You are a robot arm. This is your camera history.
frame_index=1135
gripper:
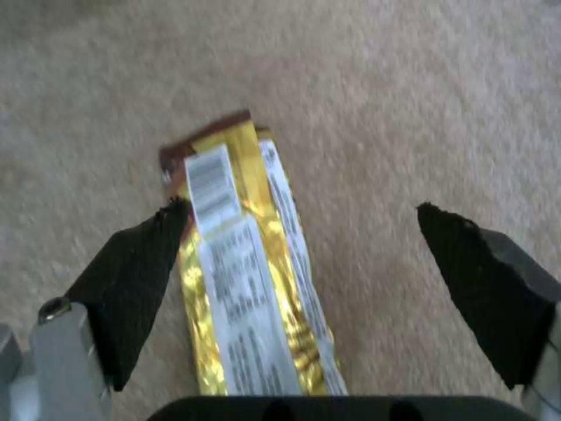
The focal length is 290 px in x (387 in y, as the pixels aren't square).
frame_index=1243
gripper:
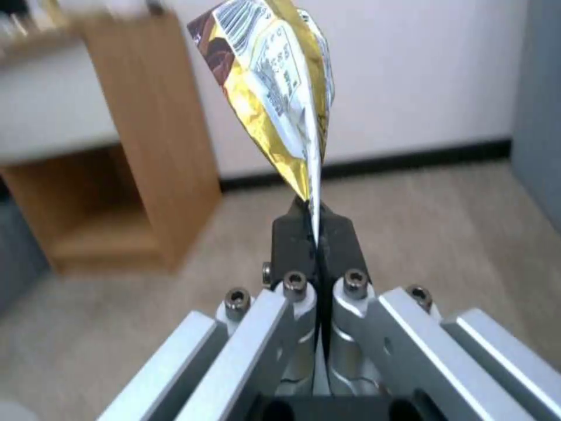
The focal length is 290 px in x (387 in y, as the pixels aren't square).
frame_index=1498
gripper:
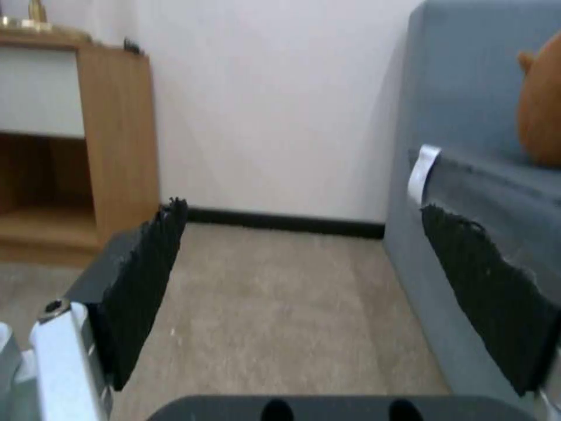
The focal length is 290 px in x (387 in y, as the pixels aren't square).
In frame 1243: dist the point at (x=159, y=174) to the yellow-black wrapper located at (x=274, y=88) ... 60.6 cm
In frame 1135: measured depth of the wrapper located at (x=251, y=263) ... 15.4 cm
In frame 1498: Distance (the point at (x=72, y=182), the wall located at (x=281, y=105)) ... 76.8 cm
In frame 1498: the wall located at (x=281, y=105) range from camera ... 94.7 cm
